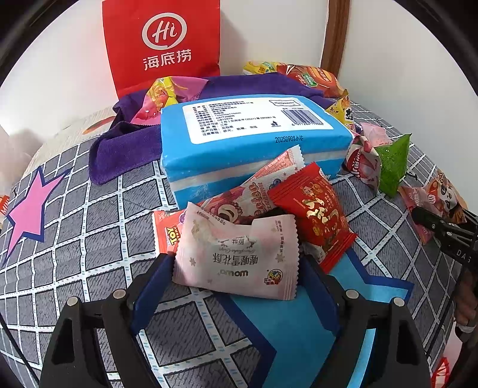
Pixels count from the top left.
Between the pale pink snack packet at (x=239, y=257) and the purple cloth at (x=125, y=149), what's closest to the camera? The pale pink snack packet.
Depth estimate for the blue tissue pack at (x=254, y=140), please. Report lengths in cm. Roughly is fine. Around 11 cm.
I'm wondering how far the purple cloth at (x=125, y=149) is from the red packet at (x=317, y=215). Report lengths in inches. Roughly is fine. Around 7 in.
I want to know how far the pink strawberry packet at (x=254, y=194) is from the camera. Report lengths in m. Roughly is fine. Around 0.12 m.
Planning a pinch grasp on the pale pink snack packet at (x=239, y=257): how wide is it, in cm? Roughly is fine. Around 4 cm.
